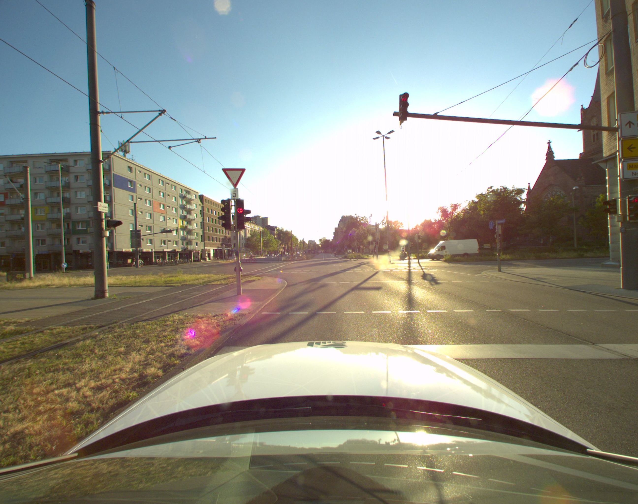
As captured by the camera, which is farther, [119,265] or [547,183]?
[547,183]

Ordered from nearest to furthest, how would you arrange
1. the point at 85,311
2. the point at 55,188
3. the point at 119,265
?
1. the point at 85,311
2. the point at 55,188
3. the point at 119,265

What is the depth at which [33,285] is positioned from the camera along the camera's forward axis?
42.8 ft

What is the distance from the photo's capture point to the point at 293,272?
18.6 m

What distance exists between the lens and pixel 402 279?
1239cm

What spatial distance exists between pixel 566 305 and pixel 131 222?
6087 cm

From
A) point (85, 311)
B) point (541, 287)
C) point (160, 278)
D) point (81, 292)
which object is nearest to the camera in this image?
point (85, 311)

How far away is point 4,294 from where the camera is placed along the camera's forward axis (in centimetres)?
1023

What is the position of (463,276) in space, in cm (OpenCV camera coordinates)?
(802, 148, 1371)

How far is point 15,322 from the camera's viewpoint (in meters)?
5.86

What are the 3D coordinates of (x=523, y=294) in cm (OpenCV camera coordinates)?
(680, 146, 812)

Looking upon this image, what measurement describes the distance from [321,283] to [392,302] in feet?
16.5

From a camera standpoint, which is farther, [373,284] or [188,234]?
[188,234]

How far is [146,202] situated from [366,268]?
175 feet

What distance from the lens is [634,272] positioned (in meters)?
11.7

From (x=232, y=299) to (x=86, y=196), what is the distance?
54.5m

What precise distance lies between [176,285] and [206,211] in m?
73.1

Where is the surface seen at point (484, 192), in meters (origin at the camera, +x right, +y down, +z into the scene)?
(29.73, -10.55, 44.00)

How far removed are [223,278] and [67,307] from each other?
315 inches

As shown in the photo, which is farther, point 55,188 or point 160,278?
point 55,188

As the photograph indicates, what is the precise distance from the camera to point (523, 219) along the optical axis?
165 feet

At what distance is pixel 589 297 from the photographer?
7.49m

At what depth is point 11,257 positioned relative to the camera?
39.2 m
